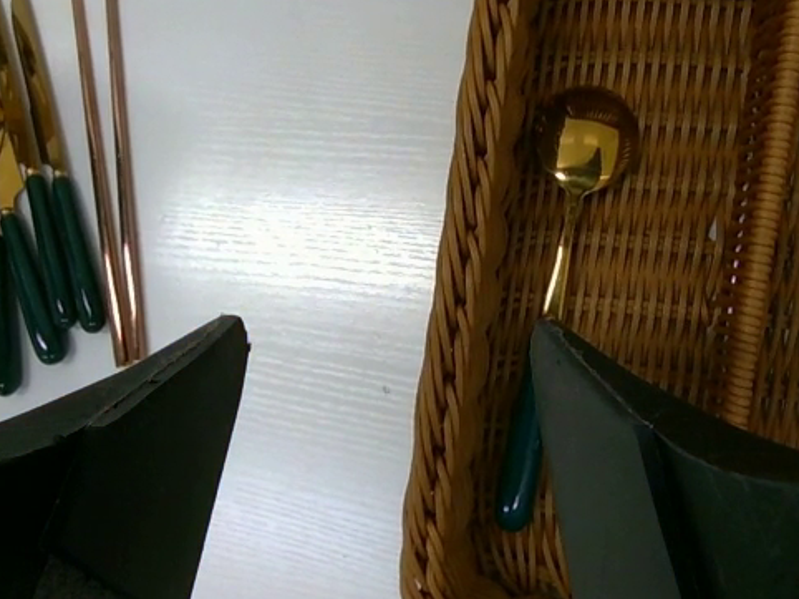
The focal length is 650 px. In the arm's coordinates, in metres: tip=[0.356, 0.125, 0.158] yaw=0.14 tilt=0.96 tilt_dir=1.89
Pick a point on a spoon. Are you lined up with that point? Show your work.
Spoon: at (585, 130)
Where the gripper would land if it went straight down: (452, 318)
Offset right in the picture ≈ 0.047 m
Offset up in the picture ≈ 0.075 m
Picture right, in the arm's axes = (cos(yaw), sin(yaw)) = (cos(0.14), sin(0.14)) = (0.990, 0.140)
Picture up, in the arm's axes = (-sin(yaw), cos(yaw)) = (-0.140, 0.990)
Move = offset right × picture right + offset up × picture up = 0.047 × (0.990, 0.140) + 0.075 × (-0.140, 0.990) = (0.036, 0.081) m
Target = tip + move = (0.356, 0.125) + (0.036, 0.081) = (0.392, 0.206) m
Distance to move = √(0.036² + 0.081²) = 0.089 m
Lined up (within 0.02 m)? 0.089 ≥ 0.02, so no
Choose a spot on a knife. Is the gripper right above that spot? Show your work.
Knife: at (25, 29)
Where the gripper would land if it went straight down: (452, 318)
Offset right in the picture ≈ -0.239 m
Offset up in the picture ≈ 0.148 m
Picture right, in the arm's axes = (cos(yaw), sin(yaw)) = (cos(0.14), sin(0.14)) = (0.990, 0.140)
Picture up, in the arm's axes = (-sin(yaw), cos(yaw)) = (-0.140, 0.990)
Move = offset right × picture right + offset up × picture up = -0.239 × (0.990, 0.140) + 0.148 × (-0.140, 0.990) = (-0.257, 0.113) m
Target = tip + move = (0.356, 0.125) + (-0.257, 0.113) = (0.099, 0.238) m
Distance to move = √((-0.257)² + 0.113²) = 0.281 m
Lined up (within 0.02 m)? 0.281 ≥ 0.02, so no
